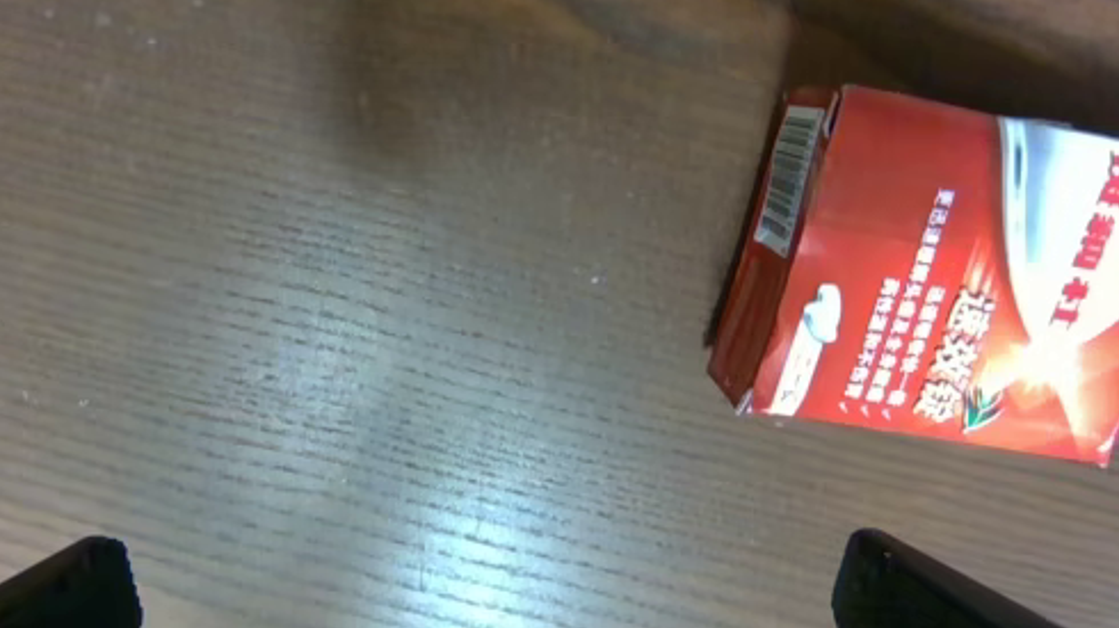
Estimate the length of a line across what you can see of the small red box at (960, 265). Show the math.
Physical span: about 6.7 cm
Opposite edges: (929, 434), (989, 117)
Span in pixels = sqrt((989 - 929)^2 + (434 - 117)^2) = 323 px
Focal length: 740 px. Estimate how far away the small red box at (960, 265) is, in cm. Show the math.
Distance = focal length * physical span / span in pixels = 740 * 6.7 / 323 = 15.3 cm
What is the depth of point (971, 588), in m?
0.075
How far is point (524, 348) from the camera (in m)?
0.193
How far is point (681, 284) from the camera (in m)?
0.187
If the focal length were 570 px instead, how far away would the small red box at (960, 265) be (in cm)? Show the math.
Distance = focal length * physical span / span in pixels = 570 * 6.7 / 323 = 11.8 cm
